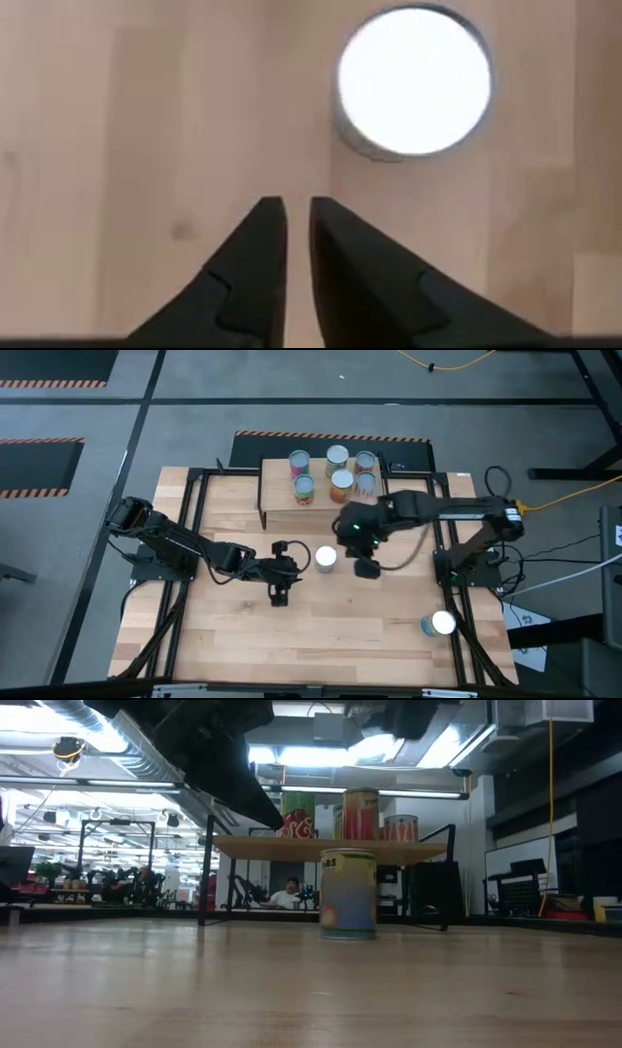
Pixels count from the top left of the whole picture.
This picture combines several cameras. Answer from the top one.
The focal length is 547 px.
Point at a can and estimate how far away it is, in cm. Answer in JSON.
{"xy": [415, 80], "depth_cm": 23.1}
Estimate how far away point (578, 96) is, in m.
0.31
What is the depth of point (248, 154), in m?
0.34
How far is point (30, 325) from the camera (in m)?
0.34
